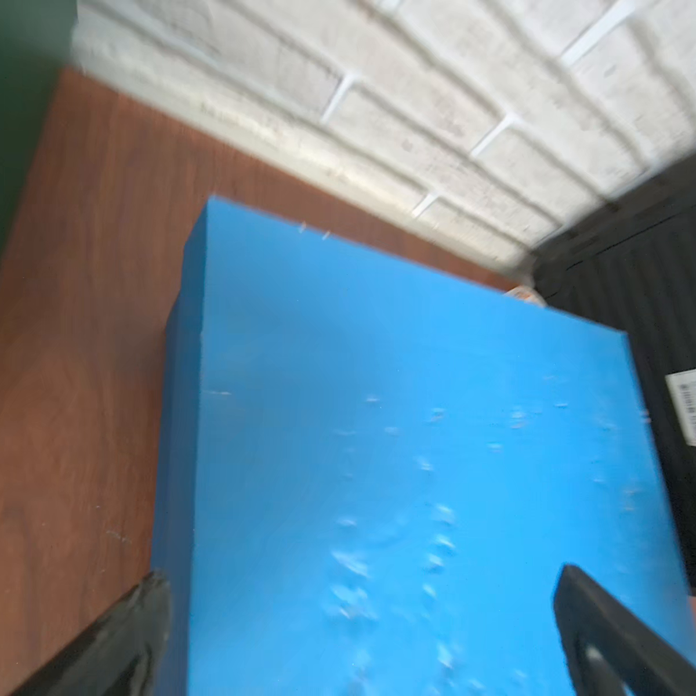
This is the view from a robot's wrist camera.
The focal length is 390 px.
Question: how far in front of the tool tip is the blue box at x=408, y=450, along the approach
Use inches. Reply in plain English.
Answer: 3.2 inches from the fingertips.

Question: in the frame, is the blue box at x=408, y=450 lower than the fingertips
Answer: No.

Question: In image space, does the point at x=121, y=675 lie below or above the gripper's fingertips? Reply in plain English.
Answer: The point at x=121, y=675 appears below the gripper's fingertips in the photo.

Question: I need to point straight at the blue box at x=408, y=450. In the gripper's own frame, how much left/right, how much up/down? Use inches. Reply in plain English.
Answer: Shift 0.7 inches right and 1.2 inches down.

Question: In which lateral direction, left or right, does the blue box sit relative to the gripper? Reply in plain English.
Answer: Should be right.

